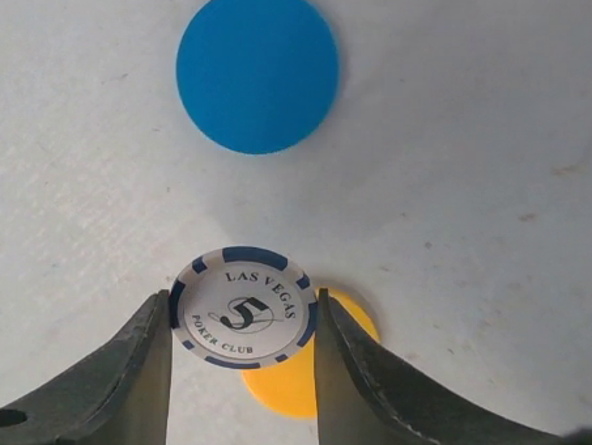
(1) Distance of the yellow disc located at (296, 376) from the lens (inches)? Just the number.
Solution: 7.9
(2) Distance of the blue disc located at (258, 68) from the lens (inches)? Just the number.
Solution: 6.9
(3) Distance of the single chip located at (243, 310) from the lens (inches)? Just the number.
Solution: 5.7
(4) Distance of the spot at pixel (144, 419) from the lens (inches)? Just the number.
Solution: 3.5
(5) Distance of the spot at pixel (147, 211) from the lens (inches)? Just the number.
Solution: 7.3
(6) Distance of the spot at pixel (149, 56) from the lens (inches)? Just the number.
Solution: 6.9
